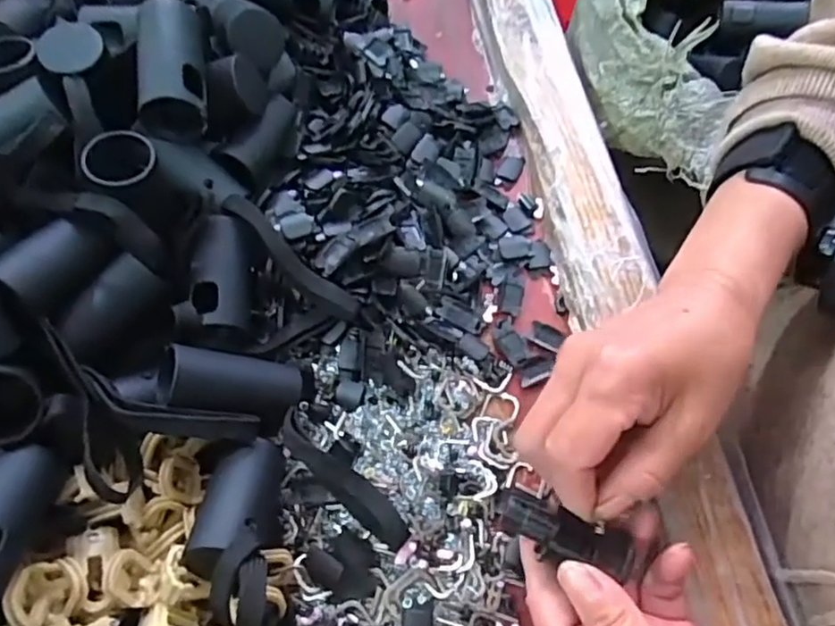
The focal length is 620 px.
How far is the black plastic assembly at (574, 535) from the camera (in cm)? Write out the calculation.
Edges: (495, 508), (635, 563)
Real span ≈ 6.1 cm
Apparent span = √((635 - 495)² + (563 - 508)²) = 150 px
Distance = focal length · real span / apparent span = 620 · 6.1 / 150 = 25.2 cm
